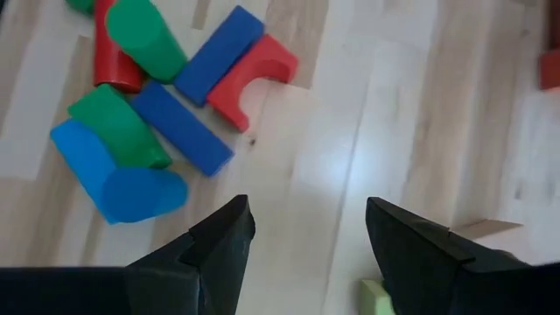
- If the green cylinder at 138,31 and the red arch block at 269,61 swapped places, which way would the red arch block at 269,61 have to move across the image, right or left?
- left
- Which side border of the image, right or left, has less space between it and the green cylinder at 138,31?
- left
